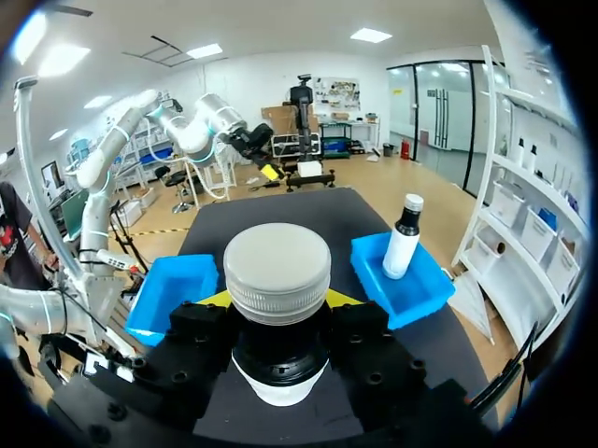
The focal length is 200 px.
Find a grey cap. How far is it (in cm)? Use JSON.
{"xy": [277, 261], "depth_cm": 7.6}
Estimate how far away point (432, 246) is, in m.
1.493
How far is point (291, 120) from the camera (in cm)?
350.9
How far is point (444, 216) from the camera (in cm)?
185.9
